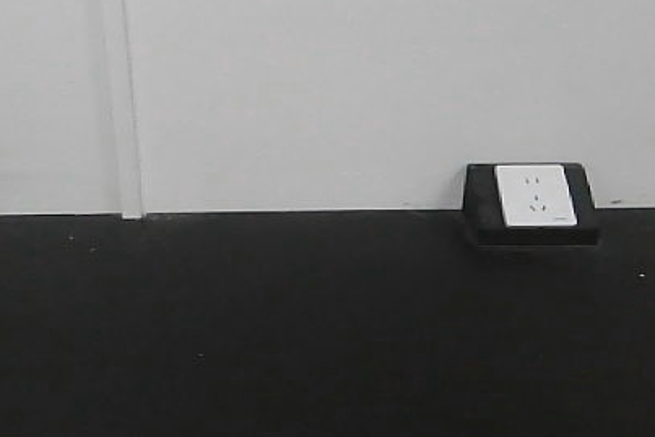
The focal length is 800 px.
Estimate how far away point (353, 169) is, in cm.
103.2
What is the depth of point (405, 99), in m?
0.99
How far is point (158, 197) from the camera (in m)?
1.05
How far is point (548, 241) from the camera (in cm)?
97.4
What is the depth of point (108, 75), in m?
0.96
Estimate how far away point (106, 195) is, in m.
1.04
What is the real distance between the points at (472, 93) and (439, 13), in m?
0.11
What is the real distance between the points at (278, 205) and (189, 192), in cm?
11.9
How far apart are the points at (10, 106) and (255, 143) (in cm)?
30.8
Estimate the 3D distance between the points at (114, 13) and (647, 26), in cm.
63.6
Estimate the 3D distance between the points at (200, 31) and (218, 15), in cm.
3.0
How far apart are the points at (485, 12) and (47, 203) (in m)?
0.60
